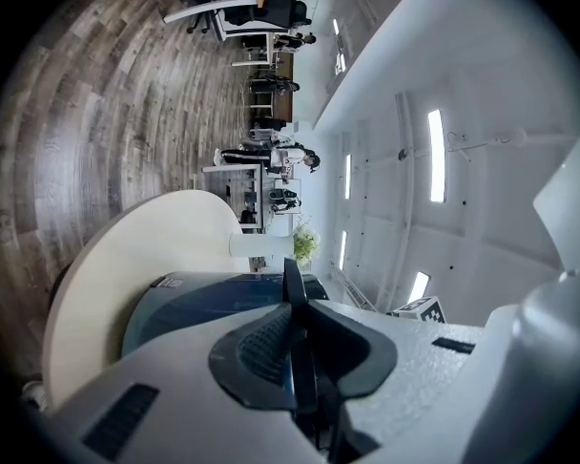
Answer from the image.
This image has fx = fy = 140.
### Work out how far the spot at pixel x=386, y=297 is from the camera's viewpoint. A rough figure will do.
3.0 metres

### quick q: the spot at pixel x=199, y=197 under 0.18 metres from the cam?
No

### I want to know how far the spot at pixel x=243, y=200 is from the camera. A rough figure will do.
3.8 metres

### Give me the range from the camera to the spot at pixel x=377, y=156. A rough figure will do.
3.2 metres

### How far from the camera would you say the spot at pixel x=370, y=112 is? A rough figure will do.
2.9 metres

### Distance of the spot at pixel x=412, y=181 from the lens? A rough figure will do.
2.3 metres

